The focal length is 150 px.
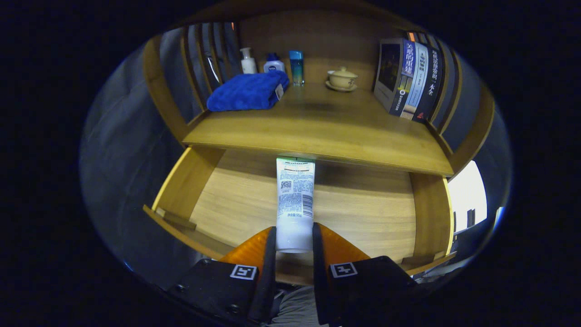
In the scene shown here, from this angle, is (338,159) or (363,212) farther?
(363,212)

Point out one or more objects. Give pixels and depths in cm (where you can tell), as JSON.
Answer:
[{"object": "countertop", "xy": [317, 127], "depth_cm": 24.0}, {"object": "tube", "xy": [295, 200]}]

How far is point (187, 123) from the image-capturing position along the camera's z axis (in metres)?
0.257

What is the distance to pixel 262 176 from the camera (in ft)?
1.045

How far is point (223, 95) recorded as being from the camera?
0.881ft

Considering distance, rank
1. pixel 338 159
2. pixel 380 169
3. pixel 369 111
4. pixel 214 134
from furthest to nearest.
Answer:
pixel 380 169 > pixel 369 111 > pixel 214 134 > pixel 338 159

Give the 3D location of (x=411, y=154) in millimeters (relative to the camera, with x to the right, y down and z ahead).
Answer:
(197, -30, 191)

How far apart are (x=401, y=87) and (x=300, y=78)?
296 millimetres

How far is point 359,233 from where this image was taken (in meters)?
0.230

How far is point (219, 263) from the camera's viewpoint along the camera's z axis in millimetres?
62

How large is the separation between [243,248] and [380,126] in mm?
302

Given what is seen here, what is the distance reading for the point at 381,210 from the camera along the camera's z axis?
0.251 m

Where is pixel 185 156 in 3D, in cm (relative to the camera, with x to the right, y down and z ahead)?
(-22.0, -3.1, 24.1)

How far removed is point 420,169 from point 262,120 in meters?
0.297

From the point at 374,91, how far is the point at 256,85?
356 mm

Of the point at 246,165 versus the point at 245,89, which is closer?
the point at 245,89

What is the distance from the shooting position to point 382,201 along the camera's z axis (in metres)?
0.261

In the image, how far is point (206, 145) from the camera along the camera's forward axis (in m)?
0.238
